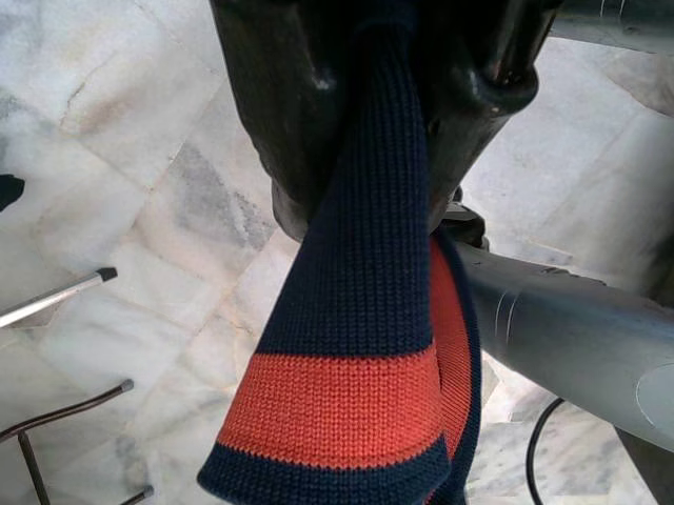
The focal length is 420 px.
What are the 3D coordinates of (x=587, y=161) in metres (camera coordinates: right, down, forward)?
(0.501, -0.199, 0.829)

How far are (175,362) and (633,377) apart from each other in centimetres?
96.4

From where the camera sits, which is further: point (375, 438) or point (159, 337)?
point (159, 337)

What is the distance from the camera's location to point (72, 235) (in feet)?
2.822

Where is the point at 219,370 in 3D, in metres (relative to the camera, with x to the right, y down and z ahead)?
(-0.284, 0.268, 1.023)

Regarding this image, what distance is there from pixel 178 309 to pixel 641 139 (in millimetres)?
1029

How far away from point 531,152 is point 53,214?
961mm

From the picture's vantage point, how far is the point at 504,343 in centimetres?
30.4

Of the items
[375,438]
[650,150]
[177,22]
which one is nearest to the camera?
[375,438]

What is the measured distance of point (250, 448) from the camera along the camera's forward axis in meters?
0.059

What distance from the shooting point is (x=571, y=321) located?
10.31 inches

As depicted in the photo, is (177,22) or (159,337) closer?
(177,22)

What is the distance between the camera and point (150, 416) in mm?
1072

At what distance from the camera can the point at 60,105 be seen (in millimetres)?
760

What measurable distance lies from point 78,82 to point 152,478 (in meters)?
1.029

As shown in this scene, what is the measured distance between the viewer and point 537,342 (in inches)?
10.95

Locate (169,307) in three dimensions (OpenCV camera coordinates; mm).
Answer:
(-374, 105, 938)

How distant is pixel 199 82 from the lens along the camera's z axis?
2.482 ft

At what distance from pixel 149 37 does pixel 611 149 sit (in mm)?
893

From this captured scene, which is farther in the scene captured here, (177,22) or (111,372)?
(111,372)

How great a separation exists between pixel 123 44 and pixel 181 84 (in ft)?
0.367

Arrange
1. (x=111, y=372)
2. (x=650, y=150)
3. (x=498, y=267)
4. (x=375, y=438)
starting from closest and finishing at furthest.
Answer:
(x=375, y=438) → (x=498, y=267) → (x=650, y=150) → (x=111, y=372)

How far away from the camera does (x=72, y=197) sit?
2.720ft
